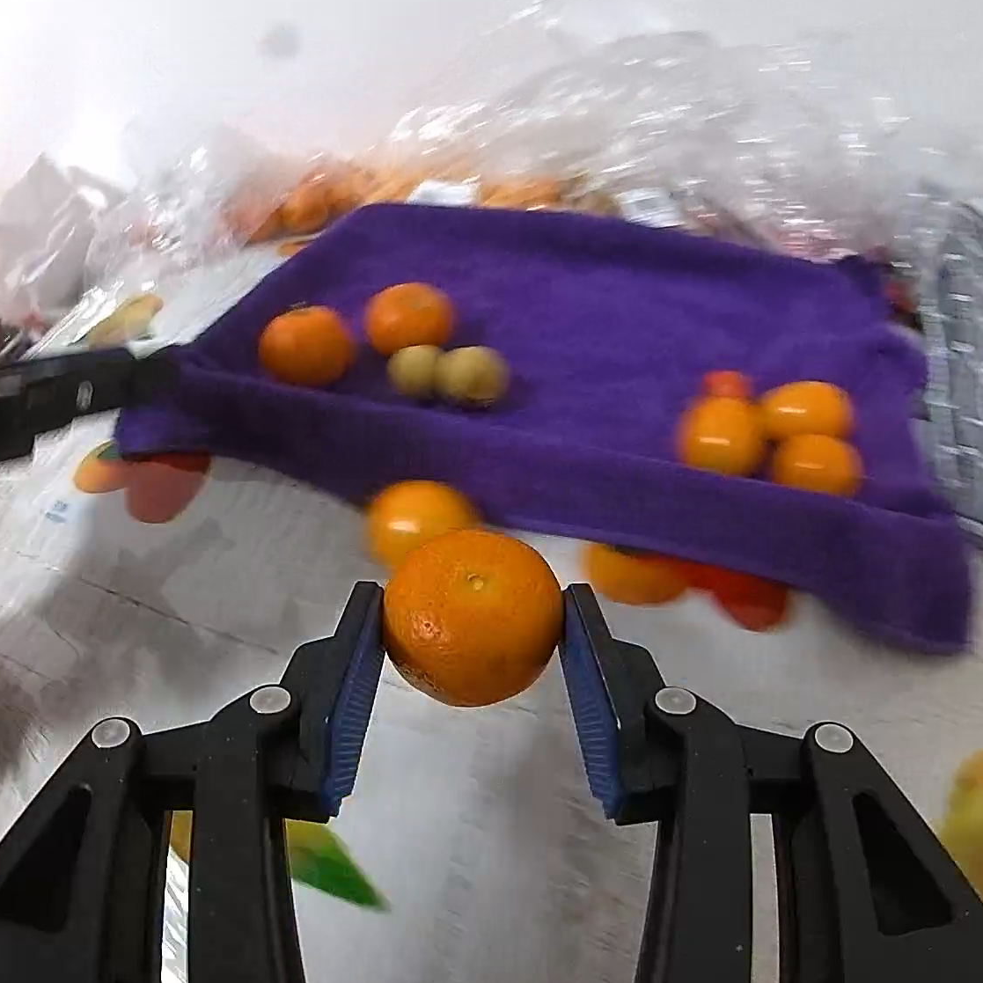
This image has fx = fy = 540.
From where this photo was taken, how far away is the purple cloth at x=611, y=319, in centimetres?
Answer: 28.7 centimetres
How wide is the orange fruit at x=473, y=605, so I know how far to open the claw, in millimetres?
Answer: 36 millimetres
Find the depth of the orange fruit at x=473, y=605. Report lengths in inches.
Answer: 4.0 inches
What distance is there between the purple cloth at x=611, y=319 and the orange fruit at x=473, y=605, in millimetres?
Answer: 227 millimetres
